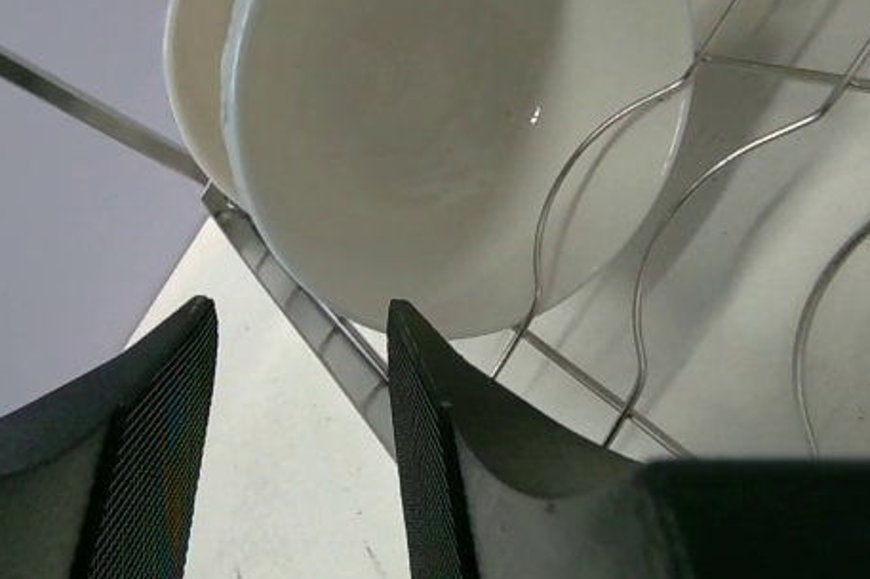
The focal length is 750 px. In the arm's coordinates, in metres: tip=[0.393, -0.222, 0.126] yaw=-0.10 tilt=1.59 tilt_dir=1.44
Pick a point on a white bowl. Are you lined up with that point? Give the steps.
White bowl: at (465, 69)
Going straight down, the gripper lands at: (628, 469)
Gap right in the picture ≈ 0.028 m, after correcting for the viewing angle (in raw pixels, the point is left of the landing spot)
Gap up in the picture ≈ 0.078 m
Picture right, in the arm's axes = (cos(yaw), sin(yaw)) = (cos(-0.10), sin(-0.10)) = (0.995, -0.100)
Picture up, in the arm's axes = (-sin(yaw), cos(yaw)) = (0.100, 0.995)
Move = gap right * picture right + gap up * picture up = 0.028 * (0.995, -0.100) + 0.078 * (0.100, 0.995) = (0.036, 0.075) m
Goal = tip + move = (0.393, -0.222) + (0.036, 0.075) = (0.429, -0.147) m
Length of the move = sqrt(0.036^2 + 0.075^2) = 0.083 m
Lined up (within 0.02 m)? 0.083 >= 0.02, so no
